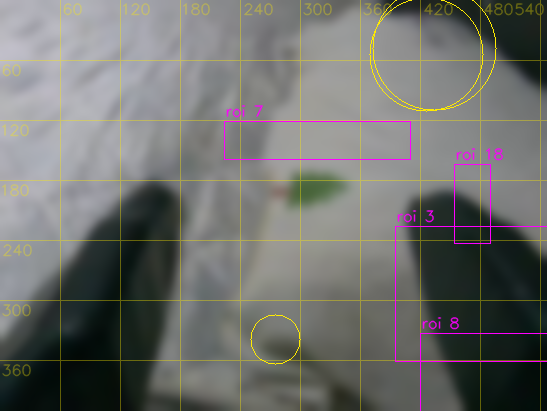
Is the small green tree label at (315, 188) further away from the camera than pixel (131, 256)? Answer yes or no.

Yes.

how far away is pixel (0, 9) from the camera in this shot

About 741 millimetres.

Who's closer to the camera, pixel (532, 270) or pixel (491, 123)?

Pixel (532, 270).

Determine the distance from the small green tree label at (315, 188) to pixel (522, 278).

About 255 millimetres.

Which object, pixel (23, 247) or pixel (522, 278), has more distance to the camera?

Pixel (23, 247).

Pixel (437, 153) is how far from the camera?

About 316 millimetres.

